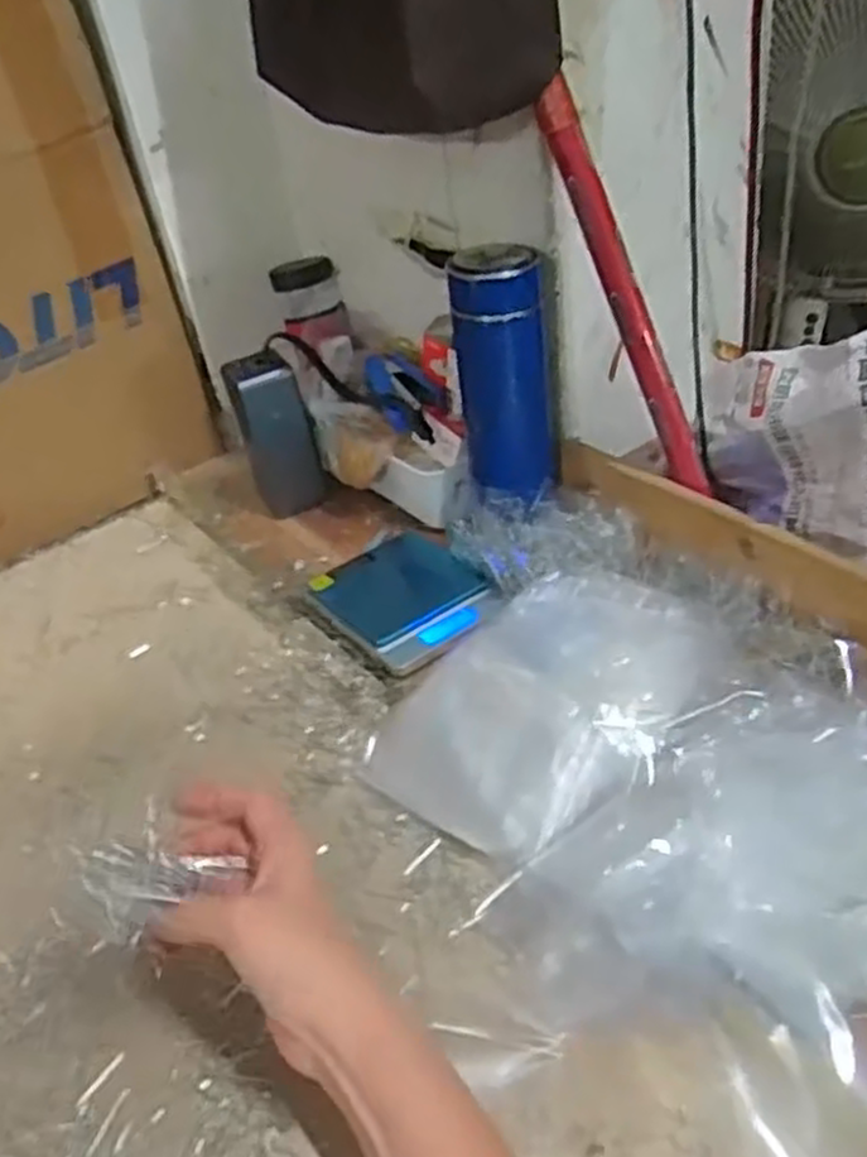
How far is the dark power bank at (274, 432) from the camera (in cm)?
79.6
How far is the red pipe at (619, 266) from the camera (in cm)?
61.4
